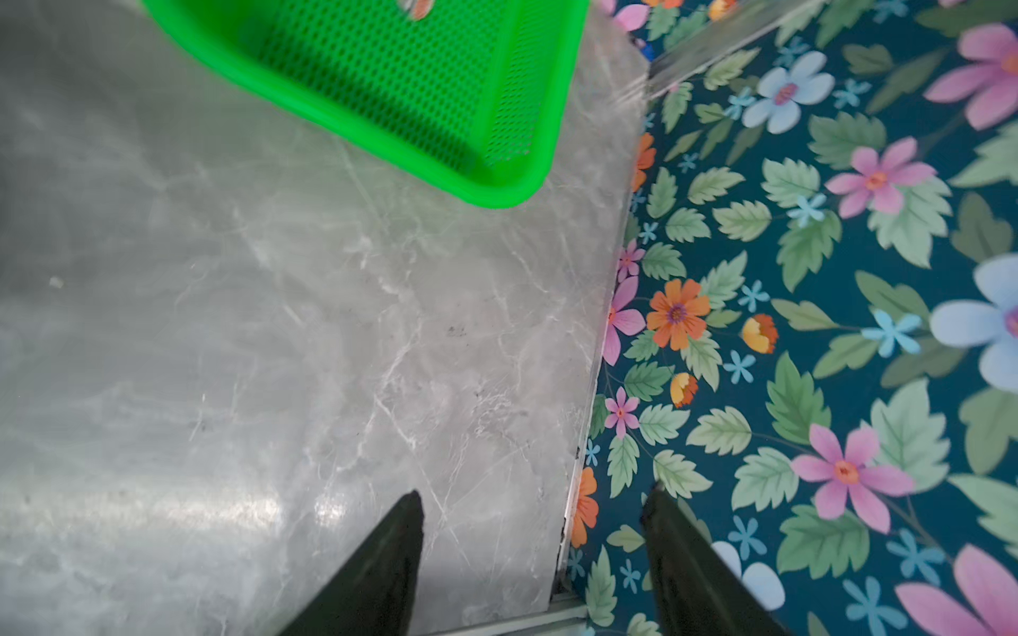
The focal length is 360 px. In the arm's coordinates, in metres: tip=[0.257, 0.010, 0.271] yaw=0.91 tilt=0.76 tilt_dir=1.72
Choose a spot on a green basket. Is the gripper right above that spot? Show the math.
Green basket: pixel (443, 91)
Where the gripper would land: (366, 384)
Offset right in the image: about 0.058 m
Offset up in the image: about 0.262 m
Image right, in the arm's axes = (cos(yaw), sin(yaw)) = (cos(0.91), sin(0.91)) = (0.614, 0.790)
Image up, in the arm's axes = (-sin(yaw), cos(yaw)) = (-0.790, 0.614)
Move = offset right * image right + offset up * image up = 0.058 * (0.614, 0.790) + 0.262 * (-0.790, 0.614) = (-0.171, 0.207) m
New position = tip + move = (0.257, 0.010) + (-0.171, 0.207) = (0.086, 0.217) m
Length of the move = sqrt((-0.171)^2 + 0.207^2) = 0.268 m
Lined up (within 0.02 m)? 0.268 >= 0.02, so no
